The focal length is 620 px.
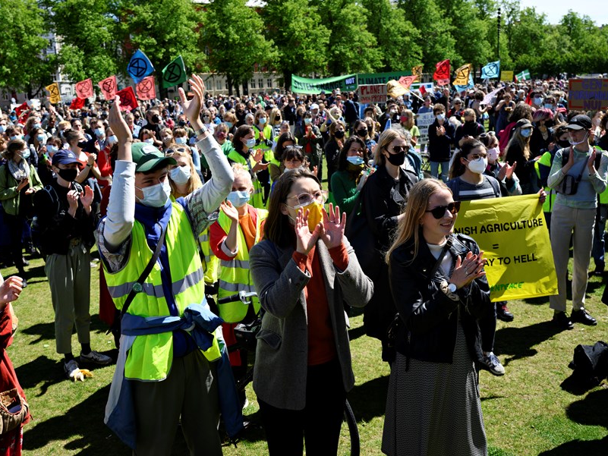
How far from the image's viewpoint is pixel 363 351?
6.72 m

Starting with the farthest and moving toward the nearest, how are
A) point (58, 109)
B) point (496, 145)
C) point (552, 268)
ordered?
point (58, 109)
point (496, 145)
point (552, 268)

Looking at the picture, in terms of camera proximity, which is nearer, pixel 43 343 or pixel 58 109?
pixel 43 343

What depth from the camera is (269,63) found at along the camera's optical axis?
6245cm

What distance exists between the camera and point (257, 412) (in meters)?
5.57

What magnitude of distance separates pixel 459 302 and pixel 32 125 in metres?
13.2

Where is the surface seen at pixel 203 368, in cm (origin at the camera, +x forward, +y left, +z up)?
(356, 58, -81)

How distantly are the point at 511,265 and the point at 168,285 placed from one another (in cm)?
402

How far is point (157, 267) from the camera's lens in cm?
342

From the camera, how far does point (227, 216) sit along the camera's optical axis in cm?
522

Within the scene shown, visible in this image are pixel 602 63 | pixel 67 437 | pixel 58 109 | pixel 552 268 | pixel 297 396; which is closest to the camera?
pixel 297 396

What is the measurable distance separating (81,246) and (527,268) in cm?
458

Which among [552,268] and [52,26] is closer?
[552,268]

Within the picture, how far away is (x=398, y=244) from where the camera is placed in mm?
3826

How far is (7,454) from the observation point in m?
3.80

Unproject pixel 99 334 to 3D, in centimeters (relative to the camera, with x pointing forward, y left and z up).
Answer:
(762, 252, -132)

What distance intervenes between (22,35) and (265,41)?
21910 millimetres

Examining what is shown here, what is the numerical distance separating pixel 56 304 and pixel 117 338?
7.08ft

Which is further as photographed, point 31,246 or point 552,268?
point 31,246

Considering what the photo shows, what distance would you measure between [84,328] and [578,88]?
11066mm

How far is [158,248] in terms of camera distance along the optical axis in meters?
3.39

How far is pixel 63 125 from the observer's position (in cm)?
1457

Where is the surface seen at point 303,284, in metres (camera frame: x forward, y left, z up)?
(3.26, 0.00, -0.30)
